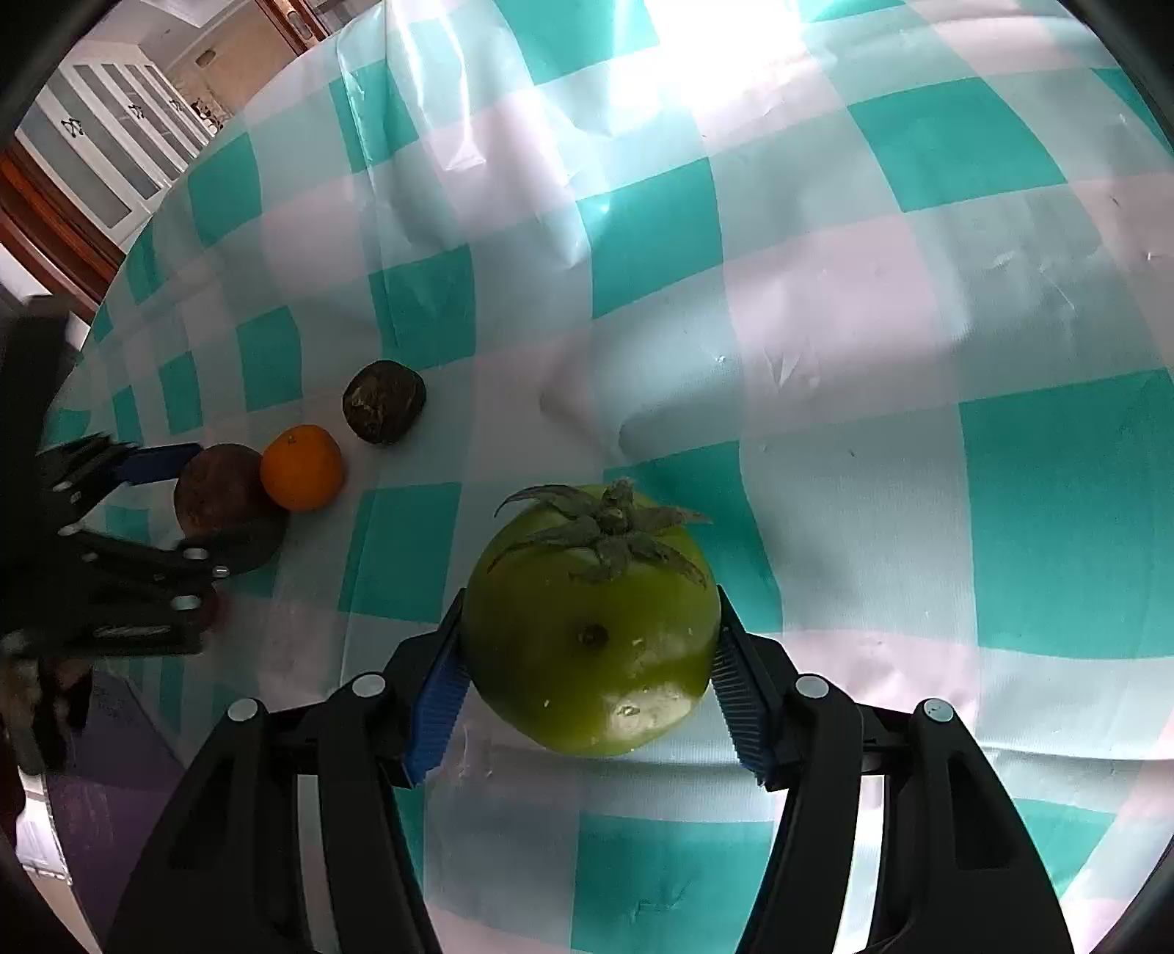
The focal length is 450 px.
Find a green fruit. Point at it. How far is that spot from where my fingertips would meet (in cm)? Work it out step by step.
Where the fingertips would meet: pixel (593, 619), depth ≈ 12.9 cm
Green fruit: pixel (588, 621), depth ≈ 7.7 cm
Forward = object depth − fingertip depth = 7.7 − 12.9 = -5.2 cm
Right of the fingertips ≈ -0.1 cm
Down from the fingertips ≈ -1.4 cm
Straight-line distance = √(forward² + right² + down²) = √((-5.2)² + (-0.1)² + (-1.4)²) = 5.4 cm
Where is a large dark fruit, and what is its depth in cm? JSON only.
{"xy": [385, 395], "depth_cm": 17.6}
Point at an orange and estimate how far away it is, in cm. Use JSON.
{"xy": [303, 468], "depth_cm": 17.0}
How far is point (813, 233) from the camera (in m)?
0.097
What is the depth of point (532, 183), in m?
0.151
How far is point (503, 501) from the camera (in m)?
0.160
